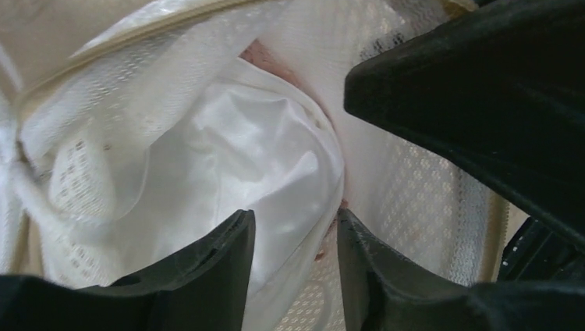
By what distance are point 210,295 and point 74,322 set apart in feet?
0.154

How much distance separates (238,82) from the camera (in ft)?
0.588

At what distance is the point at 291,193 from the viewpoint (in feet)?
0.608

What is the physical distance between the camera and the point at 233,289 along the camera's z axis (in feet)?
0.371

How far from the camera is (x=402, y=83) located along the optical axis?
66 mm

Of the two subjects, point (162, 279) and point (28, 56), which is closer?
point (162, 279)

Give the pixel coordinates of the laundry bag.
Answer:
(429, 188)

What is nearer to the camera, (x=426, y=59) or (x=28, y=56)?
(x=426, y=59)

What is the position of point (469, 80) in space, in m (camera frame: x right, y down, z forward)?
(0.031, -0.015, 0.057)

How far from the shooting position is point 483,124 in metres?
0.063

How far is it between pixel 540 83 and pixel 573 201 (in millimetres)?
29

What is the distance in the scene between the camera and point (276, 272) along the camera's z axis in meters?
0.188

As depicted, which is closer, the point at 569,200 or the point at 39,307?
the point at 39,307

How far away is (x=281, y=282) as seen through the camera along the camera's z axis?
189 millimetres

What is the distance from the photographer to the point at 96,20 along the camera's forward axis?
0.691ft

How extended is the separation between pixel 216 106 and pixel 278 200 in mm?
60

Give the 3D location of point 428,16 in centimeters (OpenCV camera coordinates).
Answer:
(2.7, -2.9, 6.4)

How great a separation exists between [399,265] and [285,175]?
0.109m
